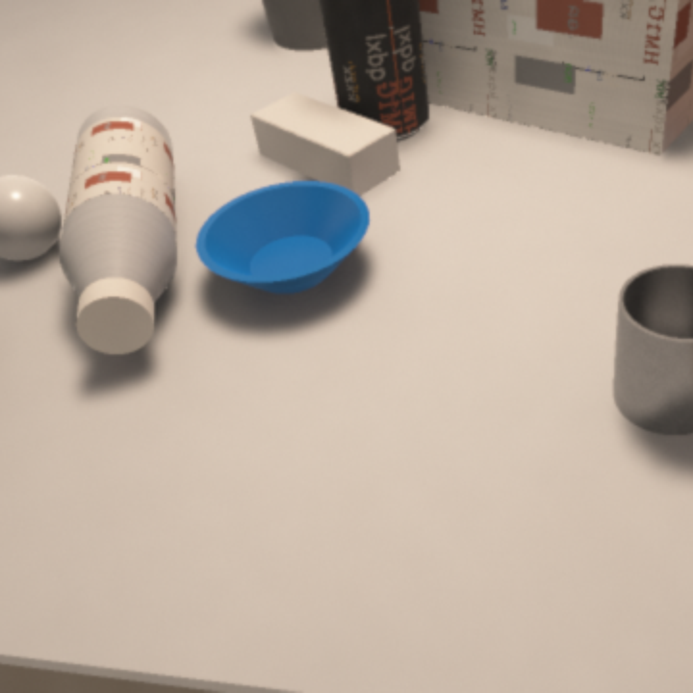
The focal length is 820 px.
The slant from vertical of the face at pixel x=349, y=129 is 90°.
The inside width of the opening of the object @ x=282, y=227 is 73 mm.
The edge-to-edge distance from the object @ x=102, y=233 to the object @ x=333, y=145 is 46 mm.
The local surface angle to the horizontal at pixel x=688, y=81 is 90°.
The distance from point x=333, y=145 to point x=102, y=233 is 133 mm.
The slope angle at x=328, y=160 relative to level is 89°.
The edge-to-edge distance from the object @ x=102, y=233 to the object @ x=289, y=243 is 9 mm.
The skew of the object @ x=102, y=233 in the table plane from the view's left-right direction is 80°.
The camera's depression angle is 41°.
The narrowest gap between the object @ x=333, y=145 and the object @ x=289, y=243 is 23 mm.
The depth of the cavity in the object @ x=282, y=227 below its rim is 18 mm.
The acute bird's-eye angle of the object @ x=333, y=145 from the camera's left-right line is 48°.
